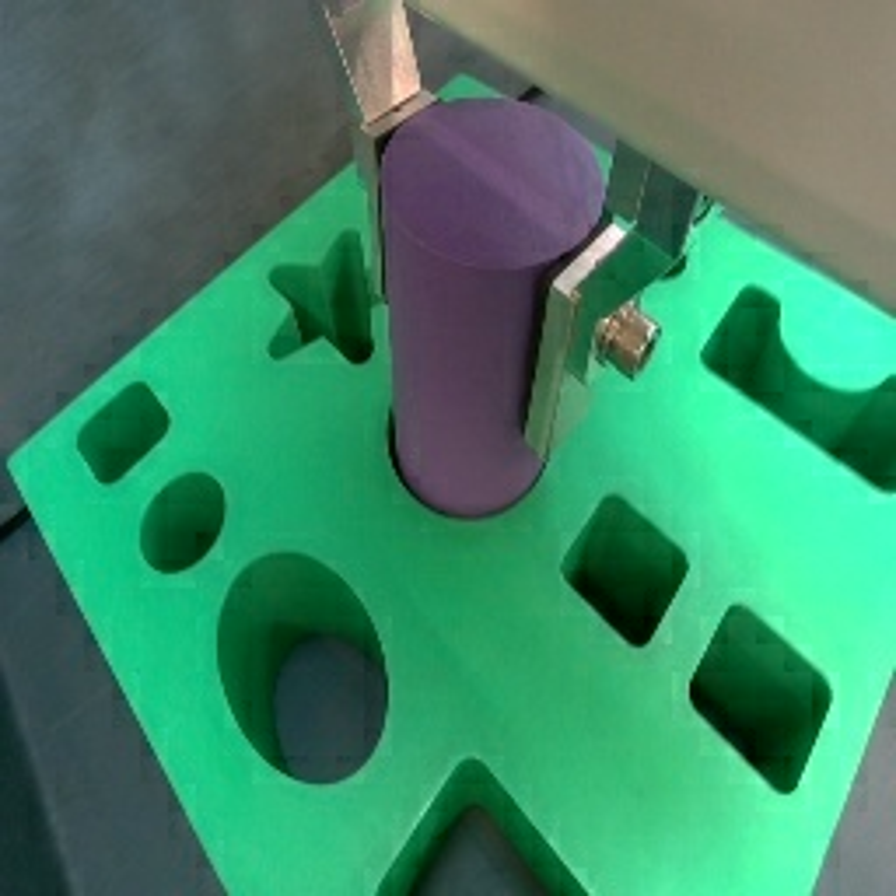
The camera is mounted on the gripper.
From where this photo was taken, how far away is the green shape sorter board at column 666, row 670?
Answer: 13.6 cm
